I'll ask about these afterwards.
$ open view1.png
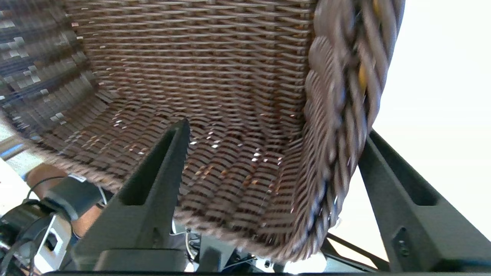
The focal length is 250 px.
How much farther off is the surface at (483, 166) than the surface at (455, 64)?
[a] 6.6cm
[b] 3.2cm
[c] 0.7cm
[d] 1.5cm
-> a
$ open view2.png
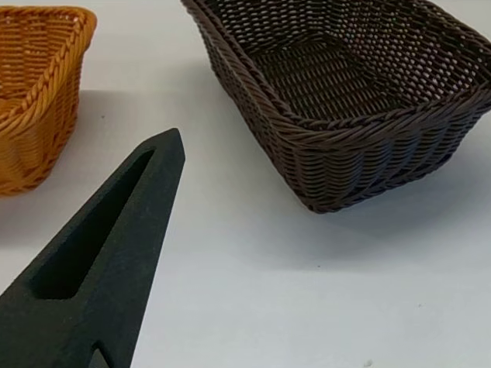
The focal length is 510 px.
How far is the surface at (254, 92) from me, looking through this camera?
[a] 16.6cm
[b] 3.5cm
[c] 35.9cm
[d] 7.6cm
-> c
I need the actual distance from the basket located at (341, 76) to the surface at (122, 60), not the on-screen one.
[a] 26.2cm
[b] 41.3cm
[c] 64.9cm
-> a
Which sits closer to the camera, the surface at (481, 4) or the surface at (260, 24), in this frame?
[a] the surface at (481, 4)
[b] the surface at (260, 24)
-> b
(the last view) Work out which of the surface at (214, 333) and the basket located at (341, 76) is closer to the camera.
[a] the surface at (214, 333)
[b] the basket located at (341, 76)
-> a
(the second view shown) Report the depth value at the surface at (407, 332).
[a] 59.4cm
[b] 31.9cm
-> b
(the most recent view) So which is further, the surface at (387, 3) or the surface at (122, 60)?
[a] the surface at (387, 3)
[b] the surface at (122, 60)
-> b
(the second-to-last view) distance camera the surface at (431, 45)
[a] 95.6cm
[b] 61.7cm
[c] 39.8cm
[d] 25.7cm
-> d
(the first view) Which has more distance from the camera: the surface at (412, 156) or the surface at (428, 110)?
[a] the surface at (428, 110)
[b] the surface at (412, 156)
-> b
